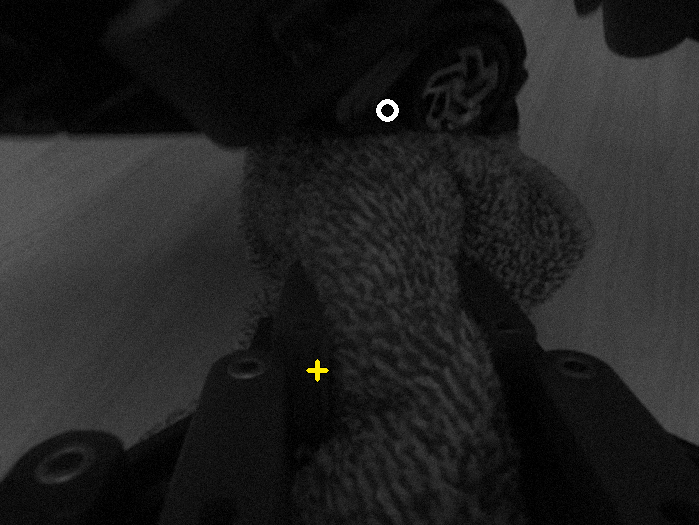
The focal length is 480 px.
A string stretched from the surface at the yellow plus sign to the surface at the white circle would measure 4.8 cm.
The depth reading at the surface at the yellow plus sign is 7.4 cm.
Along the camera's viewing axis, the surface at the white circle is 8.7 cm out.
